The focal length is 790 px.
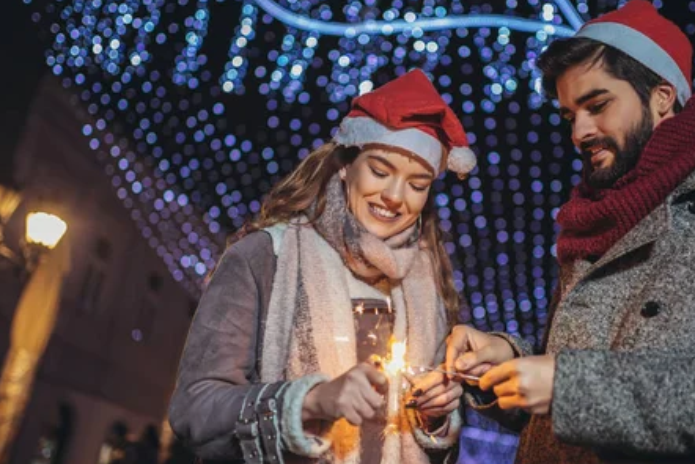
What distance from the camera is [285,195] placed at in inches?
122

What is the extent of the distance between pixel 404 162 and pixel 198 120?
24.7 feet

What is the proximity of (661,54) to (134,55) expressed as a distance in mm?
6098

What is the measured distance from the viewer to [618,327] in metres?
2.20

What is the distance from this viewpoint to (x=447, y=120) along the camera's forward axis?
322cm

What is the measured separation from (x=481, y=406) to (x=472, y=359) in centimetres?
37

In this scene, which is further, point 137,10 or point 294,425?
point 137,10

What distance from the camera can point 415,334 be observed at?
112 inches

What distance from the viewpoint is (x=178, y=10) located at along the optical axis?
7.32 metres

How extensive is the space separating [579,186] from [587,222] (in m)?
0.31

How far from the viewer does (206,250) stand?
73.8ft

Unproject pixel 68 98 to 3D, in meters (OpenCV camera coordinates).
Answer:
(-6.76, -3.24, 19.74)

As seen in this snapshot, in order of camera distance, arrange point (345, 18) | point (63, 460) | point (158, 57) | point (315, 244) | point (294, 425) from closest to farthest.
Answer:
point (294, 425), point (315, 244), point (345, 18), point (158, 57), point (63, 460)

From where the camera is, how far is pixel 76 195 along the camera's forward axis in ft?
67.4

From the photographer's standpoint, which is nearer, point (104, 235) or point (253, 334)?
point (253, 334)

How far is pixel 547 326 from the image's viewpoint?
273 centimetres

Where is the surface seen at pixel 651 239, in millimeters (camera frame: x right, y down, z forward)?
(847, 22, 2165)

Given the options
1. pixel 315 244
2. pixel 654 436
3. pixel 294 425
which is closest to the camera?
pixel 654 436

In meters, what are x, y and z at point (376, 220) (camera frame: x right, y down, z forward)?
(0.11, -0.04, 2.96)

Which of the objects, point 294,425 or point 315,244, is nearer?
point 294,425

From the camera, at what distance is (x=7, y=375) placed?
18.6m

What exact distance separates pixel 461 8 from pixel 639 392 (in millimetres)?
4775

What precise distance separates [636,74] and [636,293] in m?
0.87
